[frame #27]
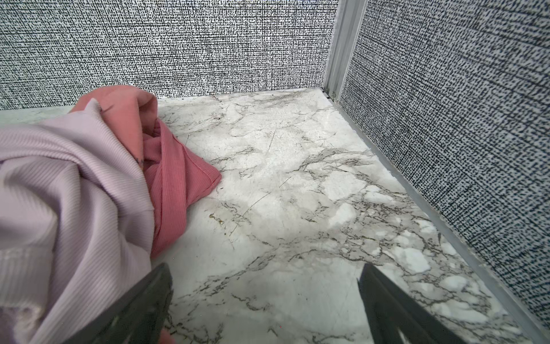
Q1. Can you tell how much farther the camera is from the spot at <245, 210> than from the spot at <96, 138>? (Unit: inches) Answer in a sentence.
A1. The additional distance from the camera to the spot at <245, 210>, beyond the spot at <96, 138>, is 2 inches.

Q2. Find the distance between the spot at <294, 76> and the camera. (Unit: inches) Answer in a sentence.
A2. The picture puts the spot at <294, 76> at a depth of 17 inches.

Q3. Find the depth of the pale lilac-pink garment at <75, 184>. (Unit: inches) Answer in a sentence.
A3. The range from the camera to the pale lilac-pink garment at <75, 184> is 5 inches.

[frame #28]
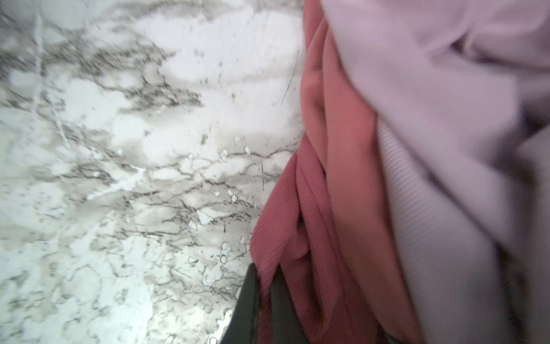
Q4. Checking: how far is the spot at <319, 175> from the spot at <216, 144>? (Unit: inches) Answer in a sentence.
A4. Measured point to point, the spot at <319, 175> and the spot at <216, 144> are 3 inches apart.

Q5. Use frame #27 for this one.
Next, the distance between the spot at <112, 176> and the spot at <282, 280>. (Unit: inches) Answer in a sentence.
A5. Taking depth into account, the spot at <112, 176> and the spot at <282, 280> are 6 inches apart.

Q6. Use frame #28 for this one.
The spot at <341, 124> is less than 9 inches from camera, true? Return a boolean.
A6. True

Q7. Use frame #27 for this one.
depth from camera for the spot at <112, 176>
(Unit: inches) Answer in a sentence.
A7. The spot at <112, 176> has a depth from the camera of 6 inches.

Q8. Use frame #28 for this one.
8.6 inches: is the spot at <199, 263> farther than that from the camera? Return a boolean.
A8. False

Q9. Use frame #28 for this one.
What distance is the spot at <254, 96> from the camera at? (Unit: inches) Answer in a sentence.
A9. The camera sees the spot at <254, 96> at a depth of 6 inches.

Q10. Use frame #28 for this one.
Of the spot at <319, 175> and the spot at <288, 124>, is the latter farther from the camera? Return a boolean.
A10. True

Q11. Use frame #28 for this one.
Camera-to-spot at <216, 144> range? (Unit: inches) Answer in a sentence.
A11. The camera depth at the spot at <216, 144> is 6 inches.

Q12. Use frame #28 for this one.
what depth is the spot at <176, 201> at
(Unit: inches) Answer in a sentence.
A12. From the lens, the spot at <176, 201> is about 6 inches away.

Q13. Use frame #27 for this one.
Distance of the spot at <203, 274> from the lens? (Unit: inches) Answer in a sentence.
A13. In camera coordinates, the spot at <203, 274> has a depth of 7 inches.

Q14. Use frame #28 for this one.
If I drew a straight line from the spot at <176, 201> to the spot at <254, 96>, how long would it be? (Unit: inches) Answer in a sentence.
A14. The vector from the spot at <176, 201> to the spot at <254, 96> has a length of 4 inches.

